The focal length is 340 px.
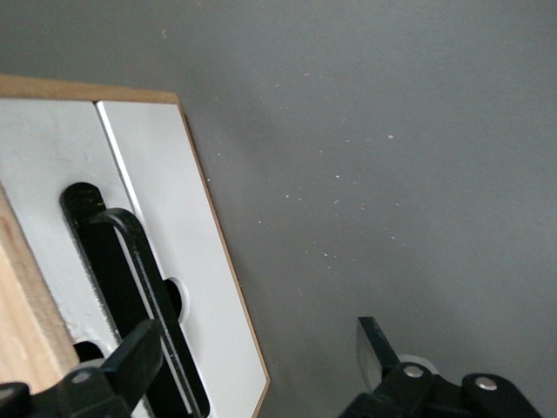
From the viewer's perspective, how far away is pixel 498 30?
0.866 ft

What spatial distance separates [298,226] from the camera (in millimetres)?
353

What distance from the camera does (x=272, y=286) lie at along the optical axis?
1.244 ft

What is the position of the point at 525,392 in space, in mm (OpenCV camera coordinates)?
(249, 183, 342)

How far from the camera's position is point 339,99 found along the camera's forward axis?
12.14 inches

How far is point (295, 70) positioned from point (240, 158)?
0.327 feet

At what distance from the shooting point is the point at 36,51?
371mm

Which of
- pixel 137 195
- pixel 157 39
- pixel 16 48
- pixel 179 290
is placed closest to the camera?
pixel 137 195

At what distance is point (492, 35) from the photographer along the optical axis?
0.871 ft

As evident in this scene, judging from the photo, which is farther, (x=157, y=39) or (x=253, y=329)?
(x=253, y=329)

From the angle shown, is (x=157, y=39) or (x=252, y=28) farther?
(x=157, y=39)

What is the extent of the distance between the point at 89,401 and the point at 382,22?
31.7 centimetres

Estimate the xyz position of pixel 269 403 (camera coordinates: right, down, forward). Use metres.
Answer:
(-0.015, 0.243, 0.427)

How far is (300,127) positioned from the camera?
1.063 feet

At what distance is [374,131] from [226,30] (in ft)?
0.549

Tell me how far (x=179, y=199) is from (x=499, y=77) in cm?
28.9

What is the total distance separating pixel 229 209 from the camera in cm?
36.6

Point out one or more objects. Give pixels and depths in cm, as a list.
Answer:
- handle (130, 288): 22.7 cm
